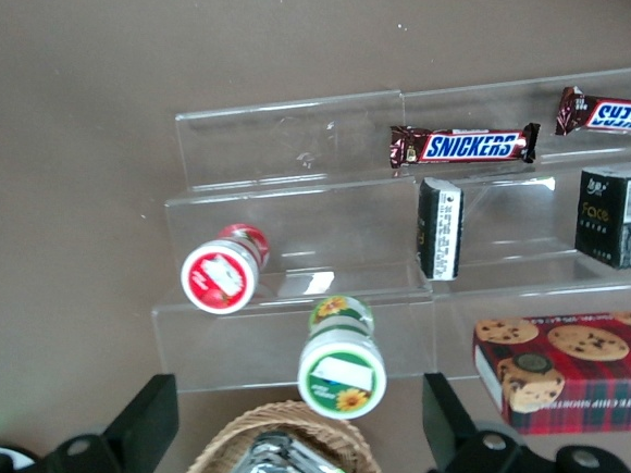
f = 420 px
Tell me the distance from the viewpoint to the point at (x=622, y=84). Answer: 418 mm
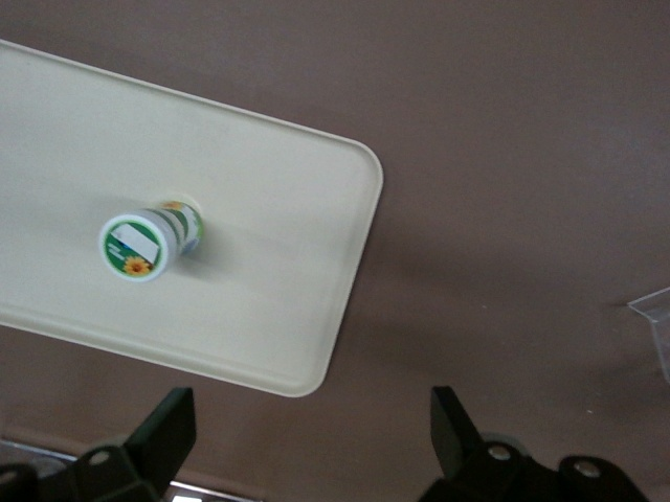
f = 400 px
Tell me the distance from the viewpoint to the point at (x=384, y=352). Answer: 421 mm
